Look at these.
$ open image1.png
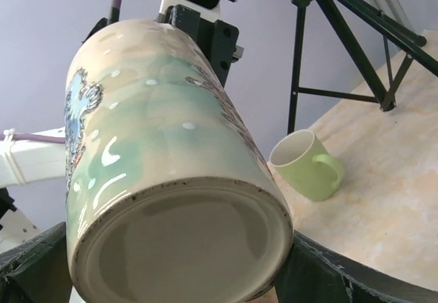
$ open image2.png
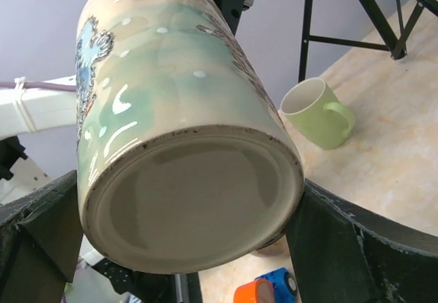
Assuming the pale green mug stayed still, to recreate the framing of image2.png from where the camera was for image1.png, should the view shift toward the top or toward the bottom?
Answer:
Toward the bottom.
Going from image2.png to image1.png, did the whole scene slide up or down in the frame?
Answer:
Down.
